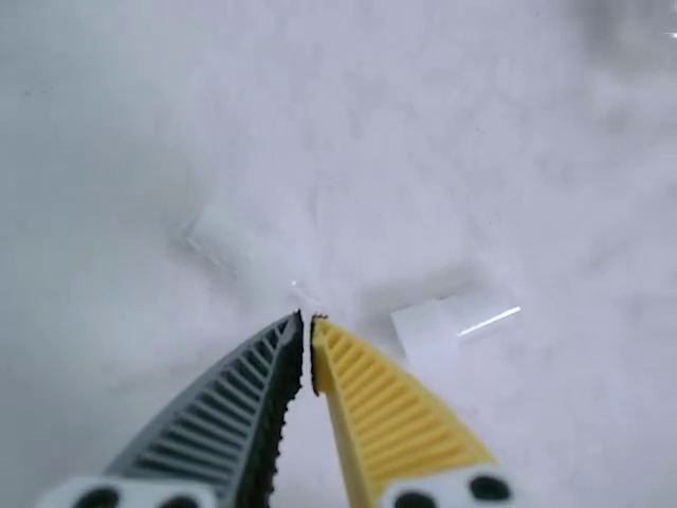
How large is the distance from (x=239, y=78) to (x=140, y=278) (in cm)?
8.0

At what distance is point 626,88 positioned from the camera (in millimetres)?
150

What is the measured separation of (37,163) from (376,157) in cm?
11.7

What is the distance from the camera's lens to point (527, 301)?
16.9 cm

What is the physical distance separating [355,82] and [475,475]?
0.393 ft

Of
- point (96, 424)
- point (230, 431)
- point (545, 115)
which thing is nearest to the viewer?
point (230, 431)

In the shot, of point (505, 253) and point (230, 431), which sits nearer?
point (230, 431)

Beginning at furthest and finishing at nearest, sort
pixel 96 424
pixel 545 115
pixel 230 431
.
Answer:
pixel 96 424 → pixel 545 115 → pixel 230 431

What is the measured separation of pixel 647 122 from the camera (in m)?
0.152

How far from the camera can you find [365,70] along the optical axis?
0.152 m

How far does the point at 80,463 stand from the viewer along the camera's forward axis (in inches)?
7.71

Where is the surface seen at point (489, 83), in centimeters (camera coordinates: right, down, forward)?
(4.7, -5.5, 15.1)

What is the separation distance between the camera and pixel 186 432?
0.087 metres

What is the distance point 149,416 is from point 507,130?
169 millimetres

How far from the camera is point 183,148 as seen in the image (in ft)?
0.532

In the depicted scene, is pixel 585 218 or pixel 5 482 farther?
pixel 5 482

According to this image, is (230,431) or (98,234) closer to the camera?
(230,431)

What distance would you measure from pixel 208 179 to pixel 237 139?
0.056 ft

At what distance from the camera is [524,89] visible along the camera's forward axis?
151mm

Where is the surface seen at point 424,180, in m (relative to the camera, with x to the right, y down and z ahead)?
(0.028, -0.026, 0.160)

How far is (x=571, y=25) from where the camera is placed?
0.146m

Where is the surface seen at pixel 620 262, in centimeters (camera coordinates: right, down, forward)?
(9.6, 0.2, 16.4)

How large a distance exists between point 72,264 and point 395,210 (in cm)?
11.9
